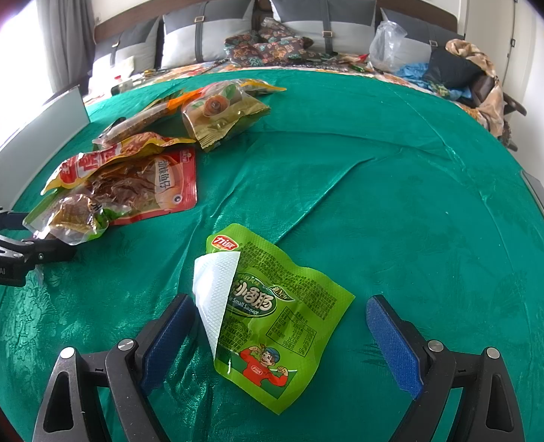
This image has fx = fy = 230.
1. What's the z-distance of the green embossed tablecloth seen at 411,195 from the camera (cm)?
Approx. 16.8 cm.
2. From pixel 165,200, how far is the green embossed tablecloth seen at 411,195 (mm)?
Approx. 200 mm.
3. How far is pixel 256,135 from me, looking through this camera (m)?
Approx. 0.232 m.
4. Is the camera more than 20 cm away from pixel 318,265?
No.
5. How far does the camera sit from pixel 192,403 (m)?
Approx. 0.080 m.
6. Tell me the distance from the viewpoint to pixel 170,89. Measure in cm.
Approx. 41.8 cm.
